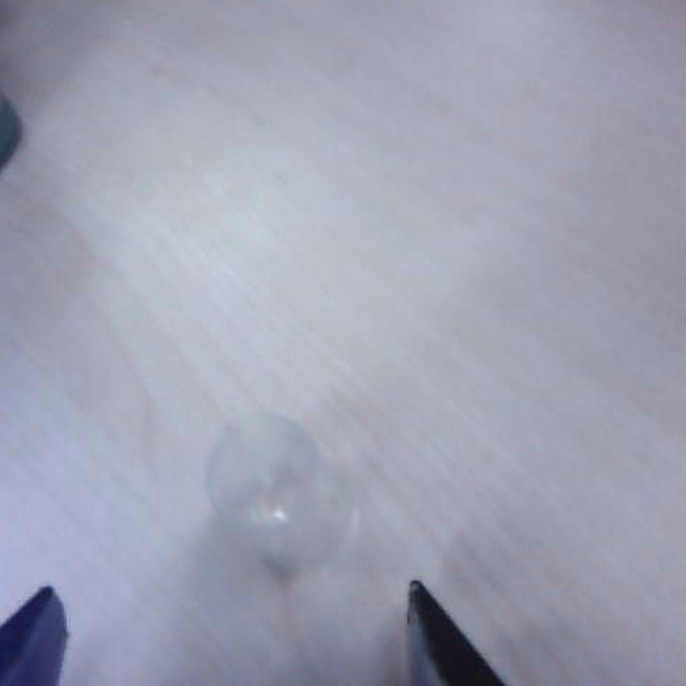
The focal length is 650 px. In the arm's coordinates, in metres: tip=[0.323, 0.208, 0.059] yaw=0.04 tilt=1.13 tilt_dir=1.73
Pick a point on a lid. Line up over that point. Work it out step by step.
Lid: pixel (279, 490)
Spot straight below the gripper: (291, 627)
Offset right in the image ~ -0.003 m
Offset up in the image ~ 0.026 m
Image right, in the arm's axes = (cos(yaw), sin(yaw)) = (cos(0.04), sin(0.04)) = (0.999, 0.040)
Image up, in the arm's axes = (-sin(yaw), cos(yaw)) = (-0.040, 0.999)
Move = offset right * image right + offset up * image up = -0.003 * (0.999, 0.040) + 0.026 * (-0.040, 0.999) = (-0.004, 0.026) m
New position = tip + move = (0.323, 0.208) + (-0.004, 0.026) = (0.319, 0.234) m
Length of the move = sqrt((-0.004)**2 + 0.026**2) = 0.026 m
Lined up before moving (within 0.02 m)? 0.026 >= 0.02, so no
